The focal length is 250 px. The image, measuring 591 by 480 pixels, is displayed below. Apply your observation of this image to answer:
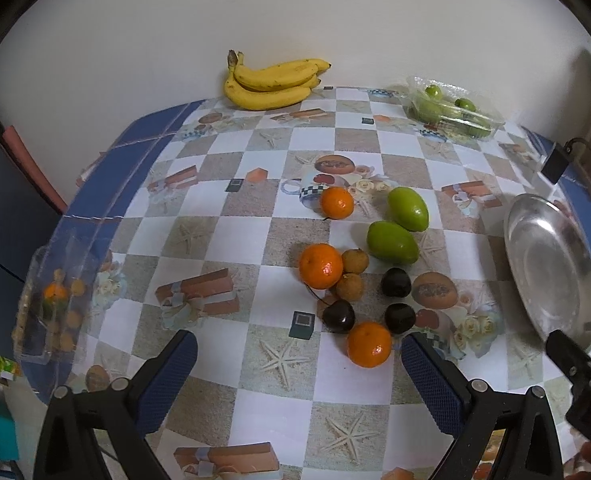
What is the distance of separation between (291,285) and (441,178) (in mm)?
251

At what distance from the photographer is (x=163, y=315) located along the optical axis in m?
0.229

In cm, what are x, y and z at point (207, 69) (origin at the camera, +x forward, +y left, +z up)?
(45.7, 20.8, 41.3)

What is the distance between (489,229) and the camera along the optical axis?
0.793 feet

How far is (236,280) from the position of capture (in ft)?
0.799

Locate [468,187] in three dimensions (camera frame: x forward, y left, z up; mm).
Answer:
(279, -242, 79)

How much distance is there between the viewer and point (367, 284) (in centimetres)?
22.6

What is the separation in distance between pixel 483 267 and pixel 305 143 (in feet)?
0.967

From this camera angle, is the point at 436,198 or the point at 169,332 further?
the point at 436,198

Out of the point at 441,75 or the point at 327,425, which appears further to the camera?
the point at 441,75

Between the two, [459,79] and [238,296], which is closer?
[238,296]

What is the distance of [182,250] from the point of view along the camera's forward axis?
0.272m

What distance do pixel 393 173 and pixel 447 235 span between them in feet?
0.359

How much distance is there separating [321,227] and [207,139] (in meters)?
0.285

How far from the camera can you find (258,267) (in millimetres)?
249

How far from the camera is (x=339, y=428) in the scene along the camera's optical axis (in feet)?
0.514

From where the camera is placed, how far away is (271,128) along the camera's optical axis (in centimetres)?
38.5

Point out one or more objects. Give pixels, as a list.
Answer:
- empty steel plate (549, 267)
